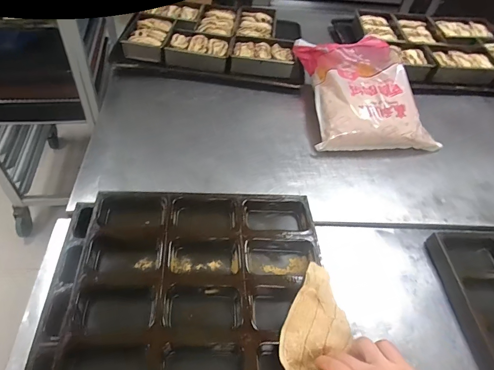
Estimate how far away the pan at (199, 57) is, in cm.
102.0
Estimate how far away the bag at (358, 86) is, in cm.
88.2
